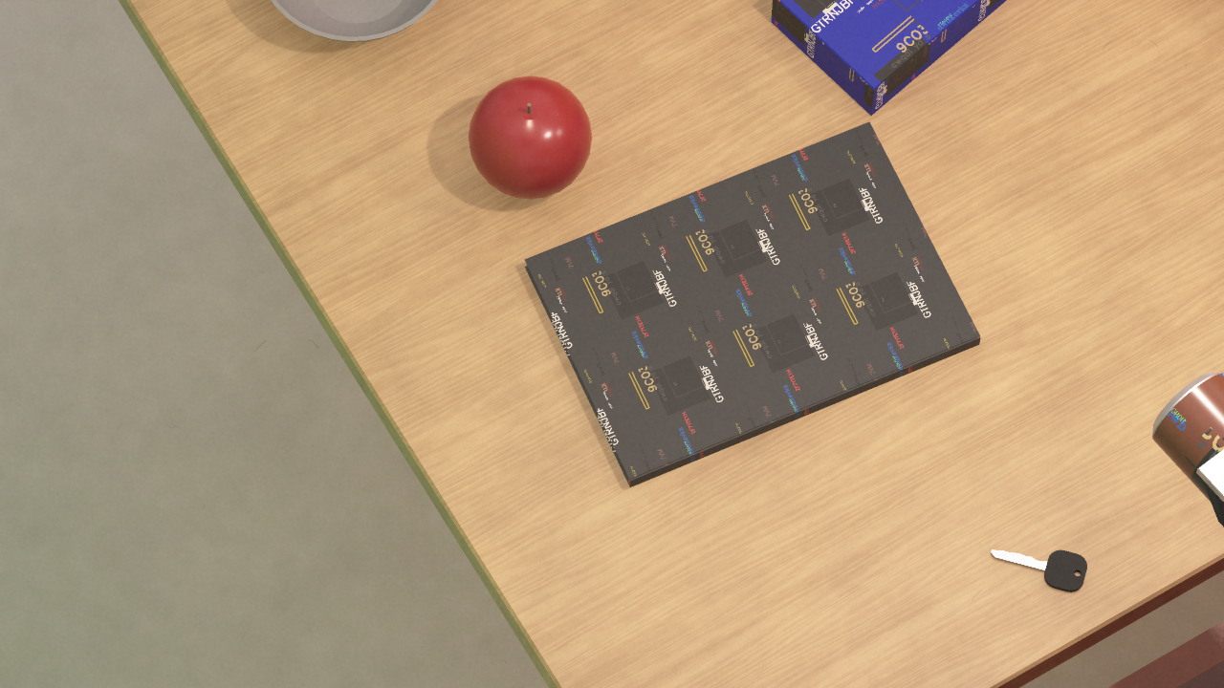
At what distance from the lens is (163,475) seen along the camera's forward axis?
3.563 m

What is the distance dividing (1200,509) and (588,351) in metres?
0.383

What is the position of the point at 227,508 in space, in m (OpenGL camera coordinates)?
(-0.287, -0.123, -3.552)

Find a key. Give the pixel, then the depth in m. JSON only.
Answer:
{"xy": [1053, 568], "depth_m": 2.859}

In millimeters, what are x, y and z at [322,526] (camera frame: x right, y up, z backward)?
(-215, -136, -3547)

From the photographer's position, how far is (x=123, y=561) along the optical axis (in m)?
3.535

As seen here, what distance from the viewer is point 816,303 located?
2.920 m

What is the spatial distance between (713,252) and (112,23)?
0.924m

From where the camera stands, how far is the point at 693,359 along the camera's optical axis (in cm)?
290.5

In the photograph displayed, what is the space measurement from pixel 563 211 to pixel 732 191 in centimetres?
10.5

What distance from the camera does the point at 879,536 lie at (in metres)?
2.871

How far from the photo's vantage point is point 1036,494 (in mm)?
2882

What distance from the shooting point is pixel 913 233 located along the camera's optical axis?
9.643 ft

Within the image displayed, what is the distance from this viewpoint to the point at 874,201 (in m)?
2.948

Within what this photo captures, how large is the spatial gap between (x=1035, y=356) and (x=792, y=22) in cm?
26.3

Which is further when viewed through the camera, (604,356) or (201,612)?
(201,612)

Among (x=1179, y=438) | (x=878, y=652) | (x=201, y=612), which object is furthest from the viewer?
(x=201, y=612)

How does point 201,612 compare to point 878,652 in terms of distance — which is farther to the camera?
point 201,612
